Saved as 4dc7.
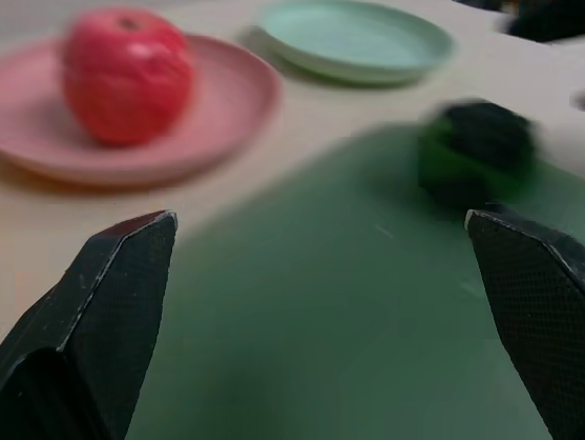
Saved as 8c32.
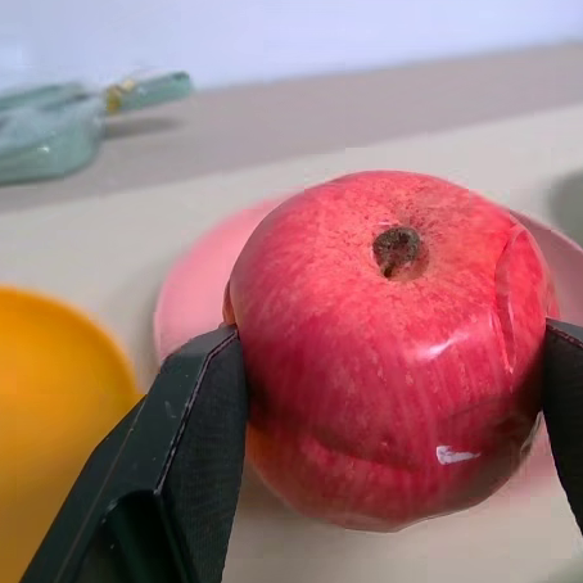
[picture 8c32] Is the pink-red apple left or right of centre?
Right
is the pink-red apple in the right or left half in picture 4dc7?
Left
